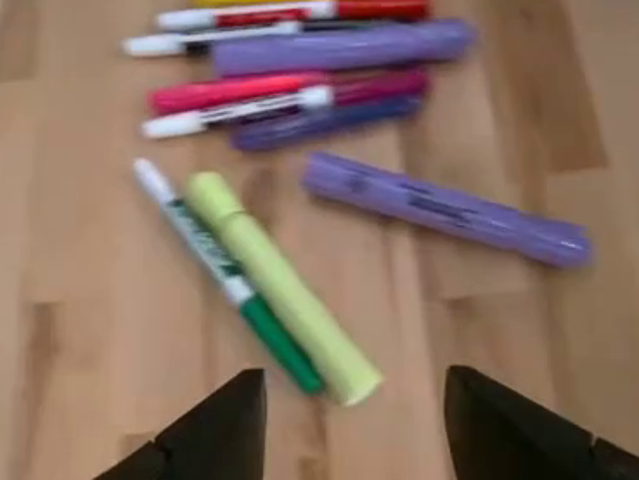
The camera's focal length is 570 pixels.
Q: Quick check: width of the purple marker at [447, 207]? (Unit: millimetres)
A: 18 millimeters
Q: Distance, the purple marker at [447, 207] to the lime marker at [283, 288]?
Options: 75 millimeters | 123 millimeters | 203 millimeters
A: 75 millimeters
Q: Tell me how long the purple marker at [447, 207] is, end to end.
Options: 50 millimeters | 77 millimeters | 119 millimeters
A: 119 millimeters
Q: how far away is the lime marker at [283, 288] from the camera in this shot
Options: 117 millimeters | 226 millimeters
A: 226 millimeters
